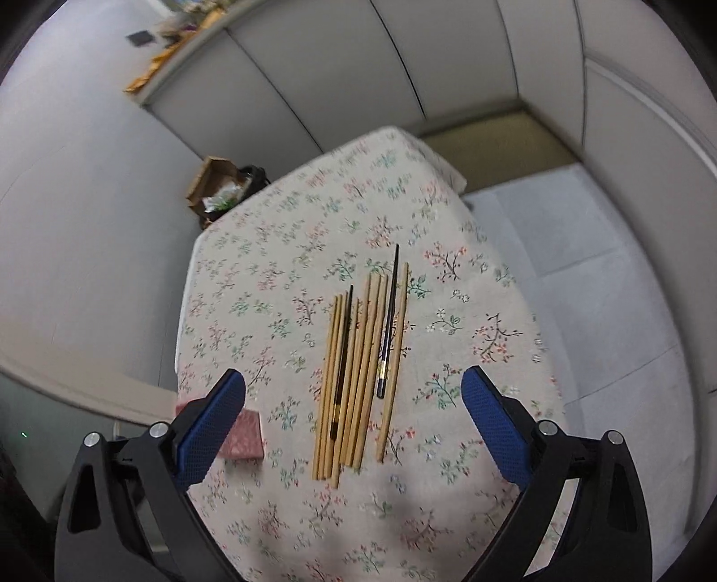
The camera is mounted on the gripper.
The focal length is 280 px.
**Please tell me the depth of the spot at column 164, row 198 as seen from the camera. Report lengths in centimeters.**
67.8 cm

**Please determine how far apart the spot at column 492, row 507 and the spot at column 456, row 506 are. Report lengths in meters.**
0.037 m

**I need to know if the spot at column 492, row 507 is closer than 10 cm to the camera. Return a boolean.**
False

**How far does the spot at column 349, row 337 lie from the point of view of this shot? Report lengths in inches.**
13.5 in

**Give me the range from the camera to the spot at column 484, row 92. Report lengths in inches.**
28.1 in

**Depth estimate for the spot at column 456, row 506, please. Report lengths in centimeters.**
19.9 cm

